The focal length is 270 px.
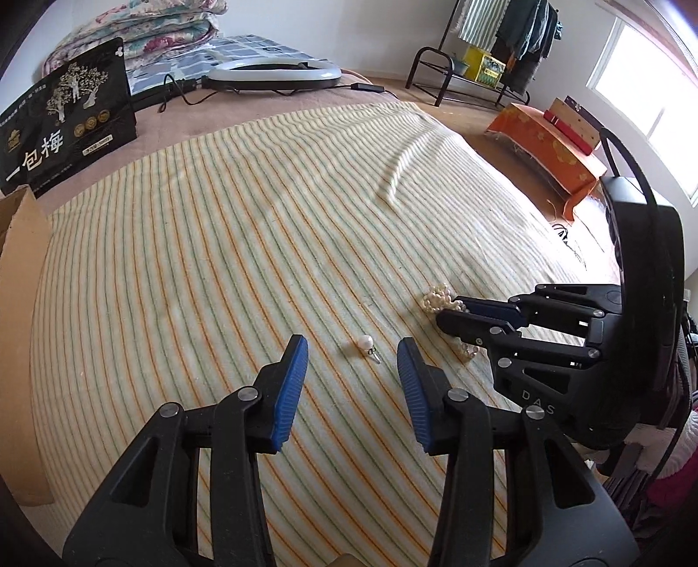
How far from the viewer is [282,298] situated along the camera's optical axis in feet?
0.527

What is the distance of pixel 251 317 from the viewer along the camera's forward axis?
149 mm

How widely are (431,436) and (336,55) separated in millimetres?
1976

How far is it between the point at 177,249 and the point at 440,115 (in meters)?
1.678

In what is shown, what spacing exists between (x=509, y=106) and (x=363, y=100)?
4.461 ft

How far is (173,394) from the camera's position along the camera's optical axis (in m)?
0.113

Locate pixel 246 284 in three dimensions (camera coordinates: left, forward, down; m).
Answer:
(0.065, 0.160, 0.005)

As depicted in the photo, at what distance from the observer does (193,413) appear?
2.67 inches

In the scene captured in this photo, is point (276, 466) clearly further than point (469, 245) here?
No

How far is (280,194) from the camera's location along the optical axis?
207 millimetres

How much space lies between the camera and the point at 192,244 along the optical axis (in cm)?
16.6

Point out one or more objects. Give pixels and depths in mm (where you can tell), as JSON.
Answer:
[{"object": "orange cloth", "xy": [545, 148], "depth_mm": 1073}, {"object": "pearl earring", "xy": [365, 344], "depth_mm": 151}, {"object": "striped blanket", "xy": [244, 227], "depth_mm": 182}, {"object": "bracelet", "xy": [436, 299]}]

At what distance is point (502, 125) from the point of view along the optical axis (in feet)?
4.032

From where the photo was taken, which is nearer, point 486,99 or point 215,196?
point 215,196

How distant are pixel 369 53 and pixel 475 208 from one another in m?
1.889

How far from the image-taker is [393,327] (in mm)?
167

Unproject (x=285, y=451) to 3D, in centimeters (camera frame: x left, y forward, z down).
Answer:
(3.3, 11.3, 9.0)

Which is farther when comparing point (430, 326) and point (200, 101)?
point (200, 101)
